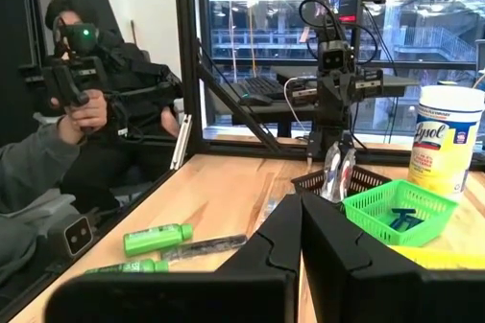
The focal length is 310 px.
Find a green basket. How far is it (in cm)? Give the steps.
Location: (437, 206)
Endpoints: (355, 194), (441, 231)
Size in pixels = √((441 - 355)² + (231 - 194)²) = 94 px
Physical size ≈ 14.2 cm
Depth = focal length × physical size / size in pixels = 310 × 14.2 / 94 = 46.8 cm
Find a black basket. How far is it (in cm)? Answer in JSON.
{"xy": [367, 179], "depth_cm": 61.8}
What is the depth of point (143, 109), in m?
1.666
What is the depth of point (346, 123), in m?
0.754
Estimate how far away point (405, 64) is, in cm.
346.0
